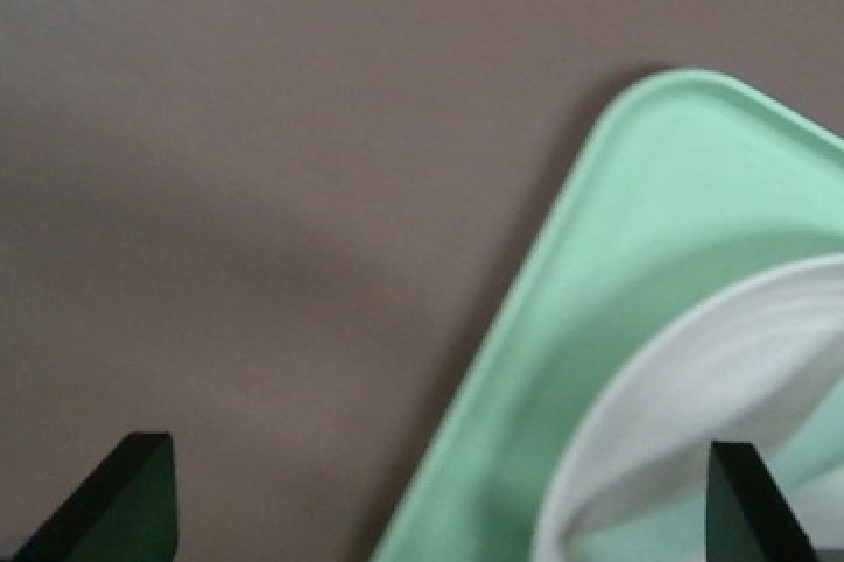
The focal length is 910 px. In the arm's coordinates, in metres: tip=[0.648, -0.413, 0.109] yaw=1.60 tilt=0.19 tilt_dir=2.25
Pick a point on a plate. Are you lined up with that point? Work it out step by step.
Plate: pixel (737, 371)
Where the gripper would land: (411, 369)
Error right in the picture: about 0.097 m
Error up in the picture: about -0.003 m
Picture right, in the arm's axes = (cos(yaw), sin(yaw)) = (cos(1.60), sin(1.60)) = (-0.029, 1.000)
Picture up, in the arm's axes = (-sin(yaw), cos(yaw)) = (-1.000, -0.029)
Move = error right * picture right + error up * picture up = 0.097 * (-0.029, 1.000) + (-0.003) * (-1.000, -0.029) = (0.000, 0.097) m
New position = tip + move = (0.648, -0.413) + (0.000, 0.097) = (0.648, -0.316) m
Length of the move = sqrt(0.000^2 + 0.097^2) = 0.097 m
Lined up (within 0.02 m)? 0.097 >= 0.02, so no
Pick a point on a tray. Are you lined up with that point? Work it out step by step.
Tray: pixel (702, 185)
Where the gripper would land: (411, 369)
Error right in the picture: about 0.091 m
Error up in the picture: about 0.053 m
Picture right, in the arm's axes = (cos(yaw), sin(yaw)) = (cos(1.60), sin(1.60)) = (-0.029, 1.000)
Picture up, in the arm's axes = (-sin(yaw), cos(yaw)) = (-1.000, -0.029)
Move = error right * picture right + error up * picture up = 0.091 * (-0.029, 1.000) + 0.053 * (-1.000, -0.029) = (-0.056, 0.089) m
New position = tip + move = (0.648, -0.413) + (-0.056, 0.089) = (0.592, -0.324) m
Length of the move = sqrt((-0.056)^2 + 0.089^2) = 0.105 m
Lined up (within 0.02 m)? 0.105 >= 0.02, so no
